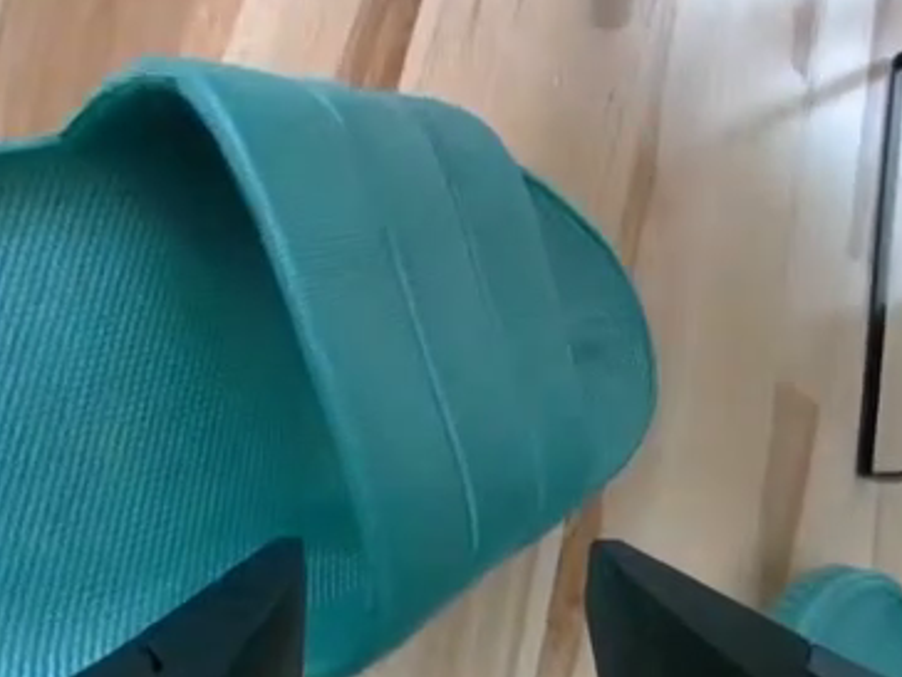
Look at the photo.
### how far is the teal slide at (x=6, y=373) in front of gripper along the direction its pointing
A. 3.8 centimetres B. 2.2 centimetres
A.

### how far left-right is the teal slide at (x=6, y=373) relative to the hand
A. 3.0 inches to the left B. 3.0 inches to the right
A.

